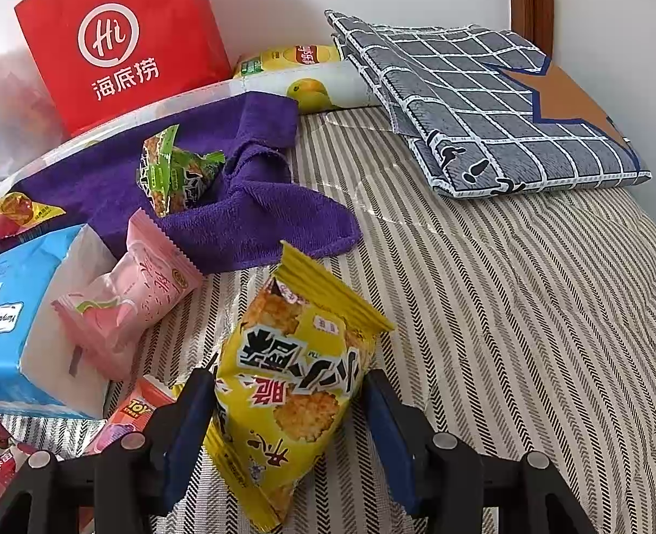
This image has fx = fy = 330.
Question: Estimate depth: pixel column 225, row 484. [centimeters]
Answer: 9.9 cm

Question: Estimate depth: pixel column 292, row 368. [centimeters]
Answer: 9.3 cm

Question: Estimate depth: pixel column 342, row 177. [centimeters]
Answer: 23.5 cm

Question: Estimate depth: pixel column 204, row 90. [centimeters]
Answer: 30.0 cm

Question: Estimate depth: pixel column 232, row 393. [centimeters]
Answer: 9.1 cm

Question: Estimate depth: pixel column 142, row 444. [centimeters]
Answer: 6.3 cm

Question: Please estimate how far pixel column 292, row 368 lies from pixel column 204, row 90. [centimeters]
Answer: 32.1 cm

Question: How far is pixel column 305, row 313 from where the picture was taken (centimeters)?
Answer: 9.5 cm

